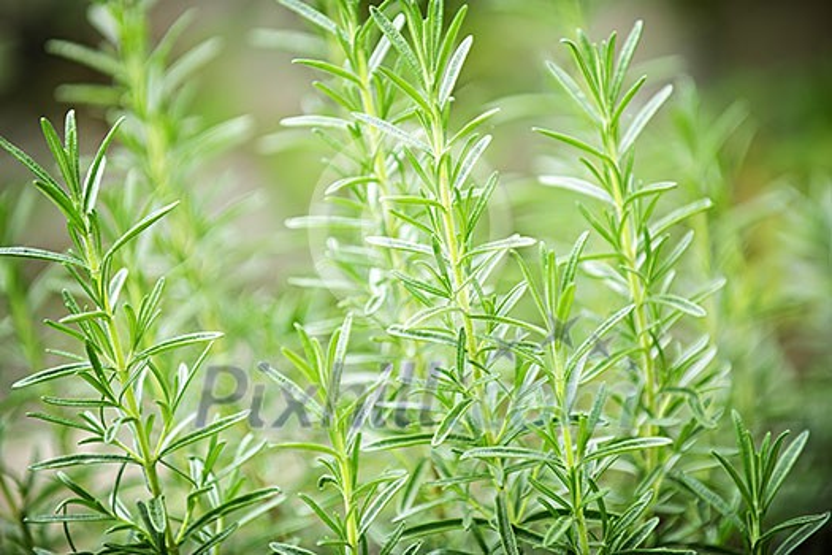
the green leaf located at (x=81, y=460) max extent	1.0 inches
the upright sprig located at (x=637, y=248) max extent	4.7 inches
width of the green leaf located at (x=81, y=460)	0.1 inches
camera depth of the green leaf located at (x=81, y=460)	12.6 inches
depth at the green rosemary stem located at (x=633, y=289)	14.0 inches
